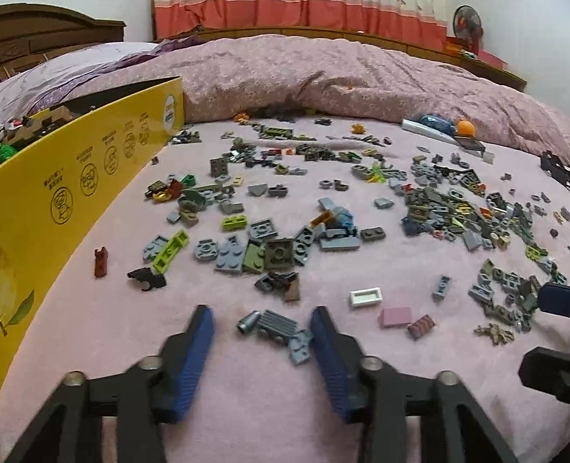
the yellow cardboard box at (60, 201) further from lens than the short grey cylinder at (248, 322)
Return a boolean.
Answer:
true
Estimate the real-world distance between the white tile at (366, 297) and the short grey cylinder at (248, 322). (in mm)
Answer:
60 millimeters
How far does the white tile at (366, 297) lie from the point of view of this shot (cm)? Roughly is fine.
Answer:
13 centimeters
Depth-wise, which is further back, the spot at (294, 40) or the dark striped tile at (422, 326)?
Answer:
the spot at (294, 40)
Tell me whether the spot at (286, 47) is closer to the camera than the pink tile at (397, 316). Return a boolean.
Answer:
false
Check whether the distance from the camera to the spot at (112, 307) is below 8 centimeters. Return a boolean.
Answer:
false
